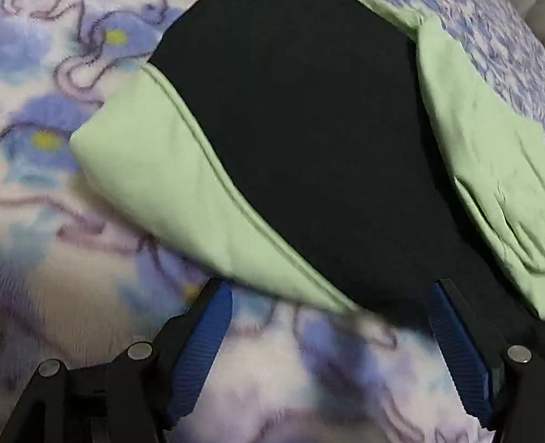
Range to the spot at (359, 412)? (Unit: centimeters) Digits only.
12.0
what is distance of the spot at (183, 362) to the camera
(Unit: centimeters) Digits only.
7.8
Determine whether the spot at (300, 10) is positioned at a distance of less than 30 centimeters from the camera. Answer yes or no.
yes
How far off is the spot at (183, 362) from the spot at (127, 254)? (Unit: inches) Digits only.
2.0
